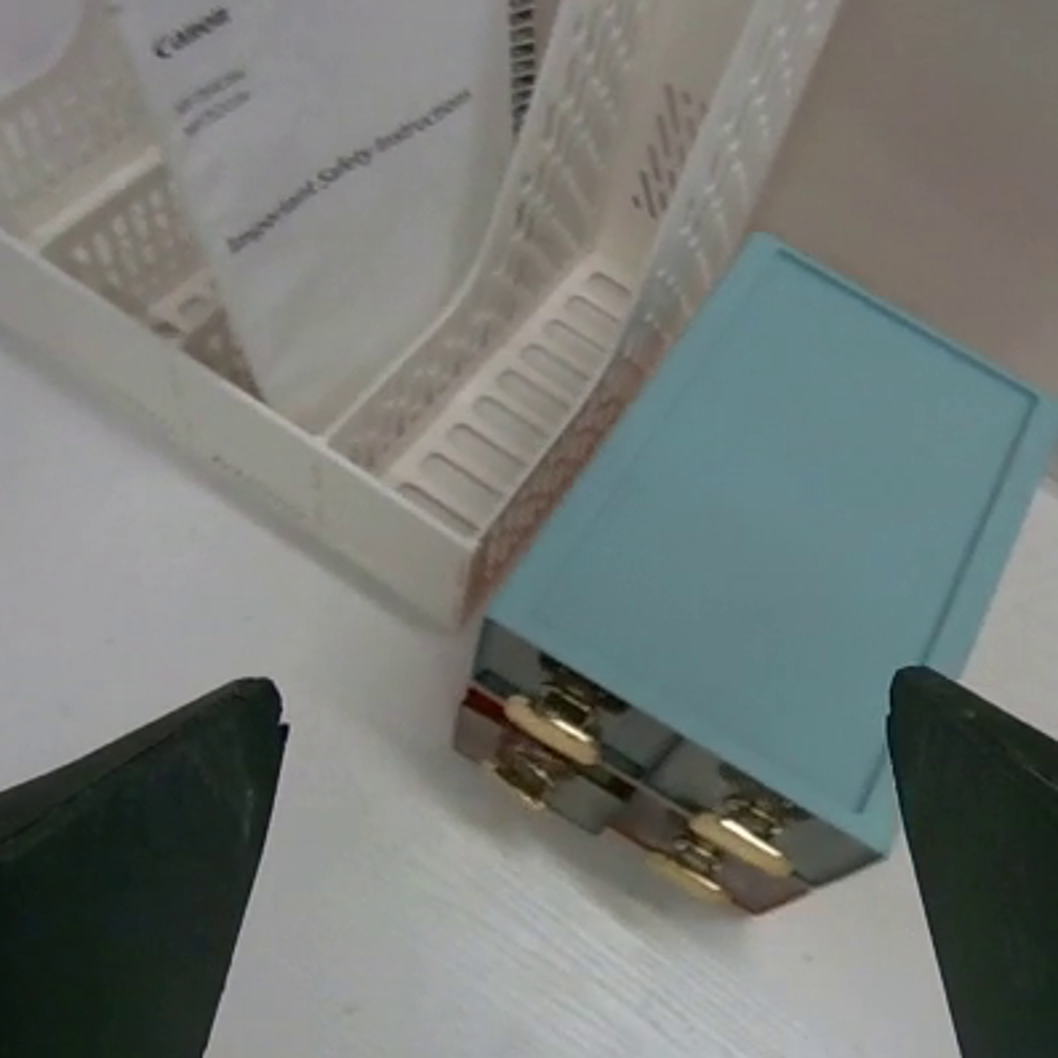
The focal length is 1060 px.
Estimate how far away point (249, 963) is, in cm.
43.2
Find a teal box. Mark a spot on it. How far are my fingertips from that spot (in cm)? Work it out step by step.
Where the fingertips would meet: pixel (583, 695), depth ≈ 14.9 cm
Teal box: pixel (790, 531), depth ≈ 40.6 cm
Ahead = object depth − fingertip depth = 40.6 − 14.9 = 25.7 cm
Right of the fingertips ≈ 7.0 cm
Down from the fingertips ≈ -3.0 cm
Total distance = √(ahead² + right² + down²) = √(25.7² + 7.0² + (-3.0)²) = 26.8 cm
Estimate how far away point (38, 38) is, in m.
0.631
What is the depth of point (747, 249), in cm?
46.6
